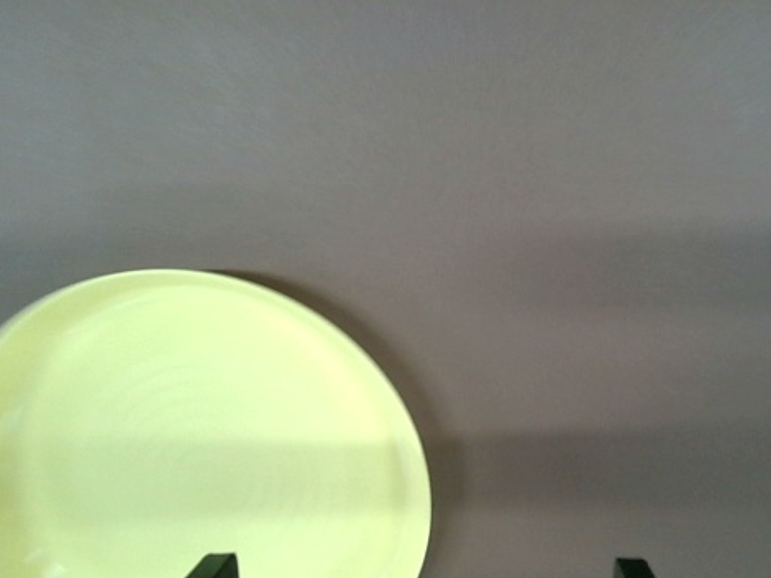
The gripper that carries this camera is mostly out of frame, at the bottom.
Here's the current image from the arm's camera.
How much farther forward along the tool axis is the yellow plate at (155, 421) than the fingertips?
3.4 inches
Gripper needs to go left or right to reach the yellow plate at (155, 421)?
Left
